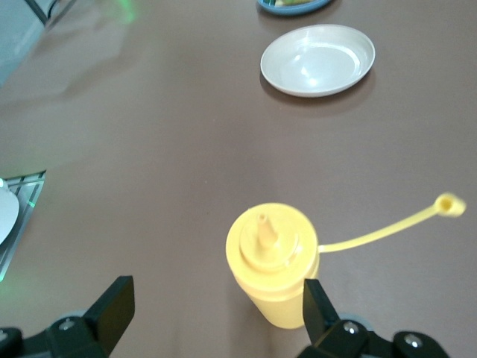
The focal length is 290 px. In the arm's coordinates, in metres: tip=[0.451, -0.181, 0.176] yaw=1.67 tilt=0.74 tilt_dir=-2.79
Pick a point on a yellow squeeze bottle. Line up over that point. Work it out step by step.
Yellow squeeze bottle: at (273, 260)
Where the gripper would land: (266, 326)
Error right in the picture ≈ 0.030 m
Error up in the picture ≈ 0.014 m
Picture right, in the arm's axes = (cos(yaw), sin(yaw)) = (cos(1.67), sin(1.67)) = (-0.099, 0.995)
Picture up, in the arm's axes = (-sin(yaw), cos(yaw)) = (-0.995, -0.099)
Move = error right × picture right + error up × picture up = 0.030 × (-0.099, 0.995) + 0.014 × (-0.995, -0.099) = (-0.017, 0.028) m
Goal = tip + move = (0.451, -0.181) + (-0.017, 0.028) = (0.434, -0.153) m
Distance to move = √((-0.017)² + 0.028²) = 0.033 m
Lined up to begin with (within 0.02 m)? 0.033 ≥ 0.02, so no
